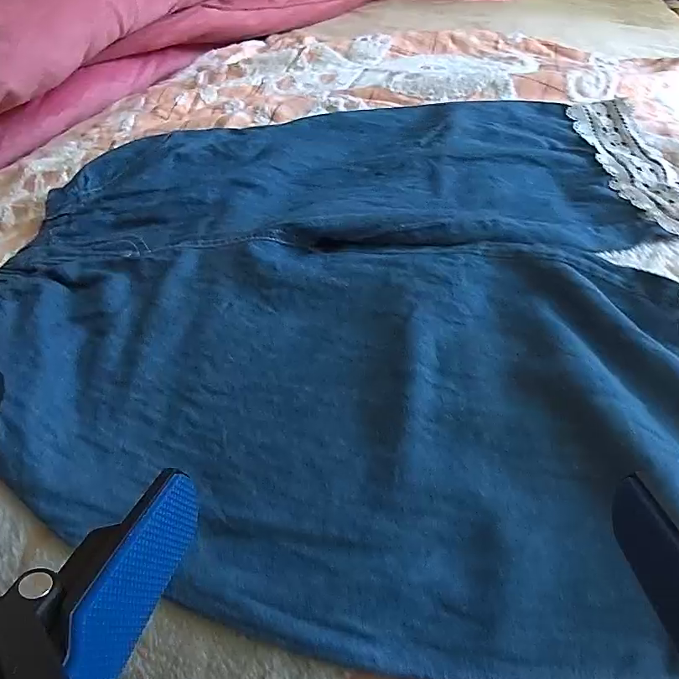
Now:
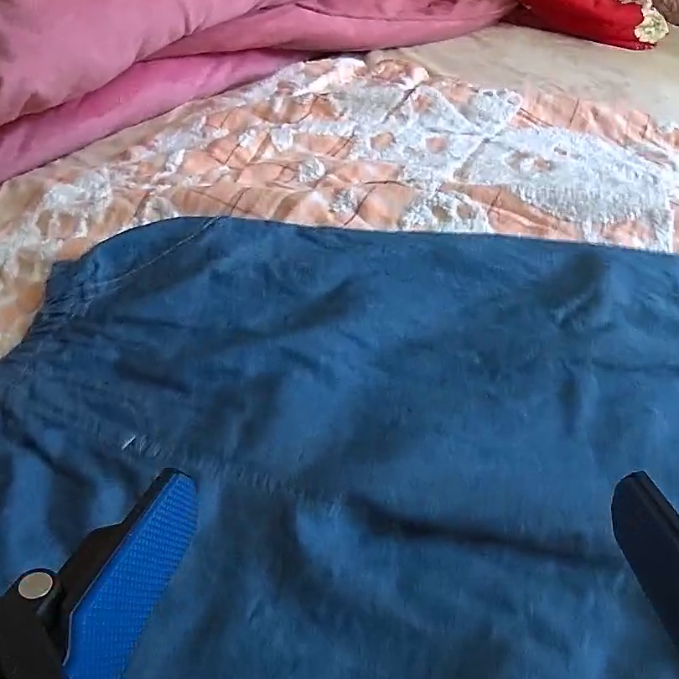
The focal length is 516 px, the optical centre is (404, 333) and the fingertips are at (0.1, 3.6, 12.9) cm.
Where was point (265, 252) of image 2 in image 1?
[210, 140]
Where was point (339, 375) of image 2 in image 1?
[271, 190]
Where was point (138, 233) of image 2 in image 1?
[115, 154]
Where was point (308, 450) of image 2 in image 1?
[254, 224]
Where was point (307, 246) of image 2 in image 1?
[238, 136]
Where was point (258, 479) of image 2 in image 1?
[222, 241]
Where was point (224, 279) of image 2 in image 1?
[184, 157]
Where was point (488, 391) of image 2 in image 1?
[374, 182]
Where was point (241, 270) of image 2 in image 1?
[195, 152]
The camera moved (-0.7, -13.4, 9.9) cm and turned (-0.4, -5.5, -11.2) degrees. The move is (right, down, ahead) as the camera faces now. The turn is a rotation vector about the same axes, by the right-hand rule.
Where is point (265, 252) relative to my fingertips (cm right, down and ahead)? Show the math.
Match in image 1: (210, 140)
Lens distortion: too large to triangulate
Depth ≈ 28.4 cm
Right of the camera ≈ -7.9 cm
Down from the camera ≈ -4.6 cm
From the fingertips = (right, down, depth) − fingertips = (-7.9, -4.6, 28.4) − (0.1, 3.6, 12.9) = (-8.0, -8.2, 15.5) cm
Between the fingers? no
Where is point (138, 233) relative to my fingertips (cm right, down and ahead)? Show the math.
Match in image 1: (115, 154)
Lens distortion: too large to triangulate
Depth ≈ 29.2 cm
Right of the camera ≈ -16.8 cm
Down from the camera ≈ -6.4 cm
From the fingertips = (right, down, depth) − fingertips = (-16.8, -6.4, 29.2) − (0.1, 3.6, 12.9) = (-16.9, -10.0, 16.3) cm
Between the fingers? no
